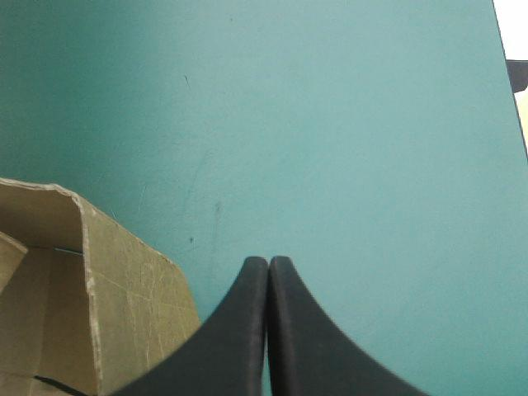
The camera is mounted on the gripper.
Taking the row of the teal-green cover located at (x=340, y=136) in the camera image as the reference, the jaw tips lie below it.
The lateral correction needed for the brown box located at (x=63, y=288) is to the left.
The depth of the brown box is 13.1 inches.
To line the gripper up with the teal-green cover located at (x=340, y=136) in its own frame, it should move 3.0 inches right and 1.3 inches down.
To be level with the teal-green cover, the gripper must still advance 11.7 inches.
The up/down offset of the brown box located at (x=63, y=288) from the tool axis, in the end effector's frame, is 5.0 inches down.
